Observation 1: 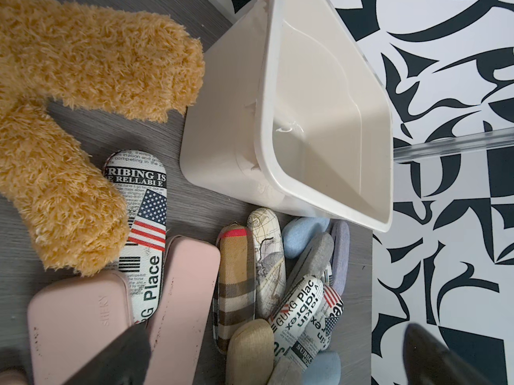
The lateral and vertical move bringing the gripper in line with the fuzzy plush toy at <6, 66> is 167 millimeters left and 79 millimeters up.
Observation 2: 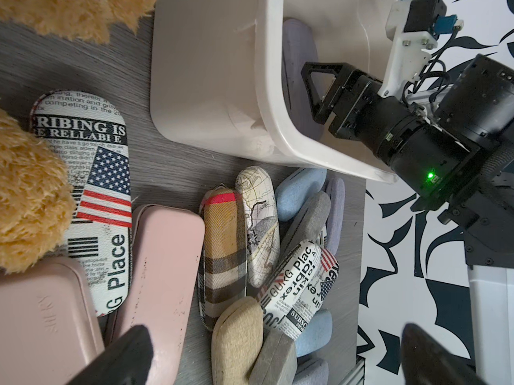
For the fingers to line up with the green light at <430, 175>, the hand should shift 151 millimeters right.
